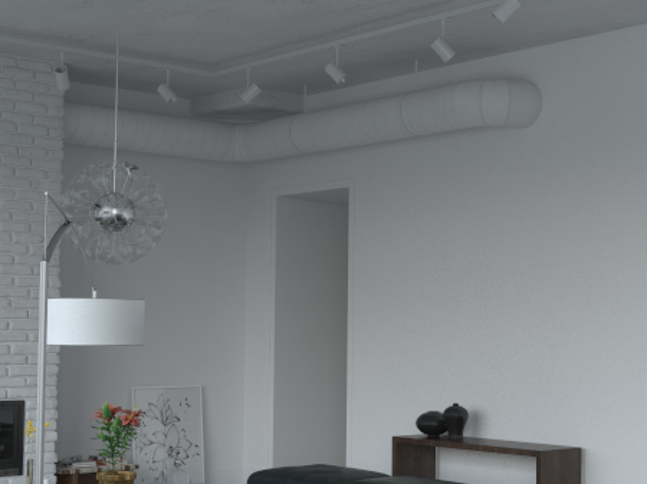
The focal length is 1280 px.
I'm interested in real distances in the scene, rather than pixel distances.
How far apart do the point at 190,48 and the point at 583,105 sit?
104 inches

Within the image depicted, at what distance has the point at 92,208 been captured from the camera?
6.58 m

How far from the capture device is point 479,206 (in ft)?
28.6

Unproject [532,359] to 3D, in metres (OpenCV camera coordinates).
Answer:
(1.37, 0.77, 8.26)

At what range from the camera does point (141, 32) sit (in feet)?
27.1

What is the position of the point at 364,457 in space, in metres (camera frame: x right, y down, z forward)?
(0.31, 1.62, 9.53)

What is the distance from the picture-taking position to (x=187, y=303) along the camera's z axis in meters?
10.5

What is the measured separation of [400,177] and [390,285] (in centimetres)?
80

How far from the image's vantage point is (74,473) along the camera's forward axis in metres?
9.19

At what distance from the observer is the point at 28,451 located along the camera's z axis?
29.3ft

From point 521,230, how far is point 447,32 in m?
1.40

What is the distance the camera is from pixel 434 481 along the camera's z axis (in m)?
7.24

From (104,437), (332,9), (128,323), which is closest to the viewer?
(128,323)

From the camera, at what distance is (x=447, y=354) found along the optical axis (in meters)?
8.88

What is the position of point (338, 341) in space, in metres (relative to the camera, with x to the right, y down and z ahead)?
(0.13, 0.85, 10.93)

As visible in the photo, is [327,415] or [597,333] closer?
[597,333]

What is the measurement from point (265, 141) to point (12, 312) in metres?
2.36

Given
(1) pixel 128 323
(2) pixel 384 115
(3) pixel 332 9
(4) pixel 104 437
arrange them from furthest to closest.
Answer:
(2) pixel 384 115 → (3) pixel 332 9 → (4) pixel 104 437 → (1) pixel 128 323

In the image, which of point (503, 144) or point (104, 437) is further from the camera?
point (503, 144)

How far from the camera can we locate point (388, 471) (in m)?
9.31

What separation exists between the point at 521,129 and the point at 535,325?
1.31 m

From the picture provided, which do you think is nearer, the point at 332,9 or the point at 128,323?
the point at 128,323

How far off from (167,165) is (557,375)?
390cm
